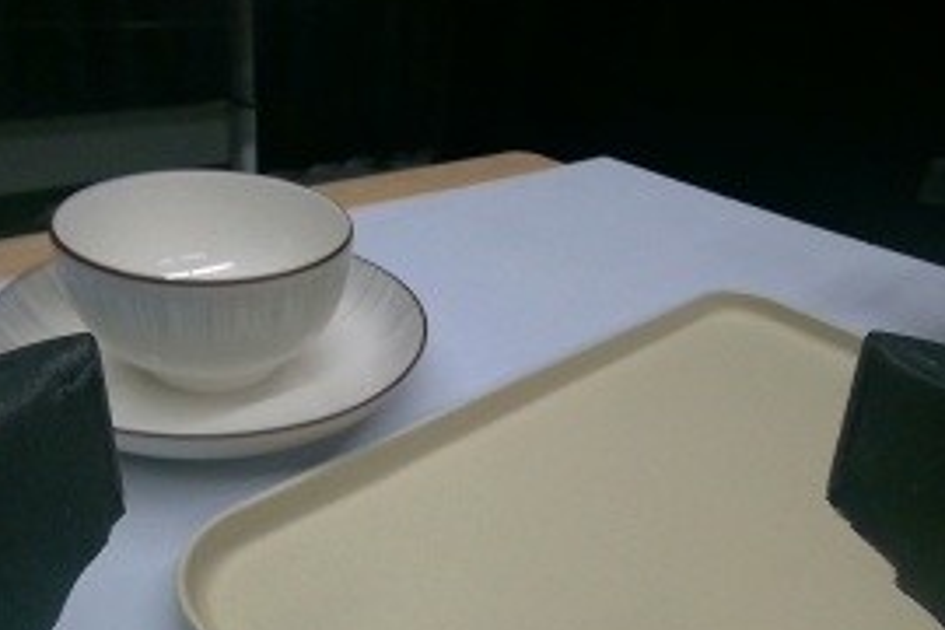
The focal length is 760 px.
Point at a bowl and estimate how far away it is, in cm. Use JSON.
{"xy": [201, 253], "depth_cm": 34.4}
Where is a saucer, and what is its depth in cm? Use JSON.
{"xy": [320, 393], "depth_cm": 32.3}
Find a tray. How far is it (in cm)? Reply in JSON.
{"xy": [554, 614], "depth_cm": 24.2}
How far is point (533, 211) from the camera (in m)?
0.58
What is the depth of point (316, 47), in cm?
236.5
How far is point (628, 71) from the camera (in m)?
1.12
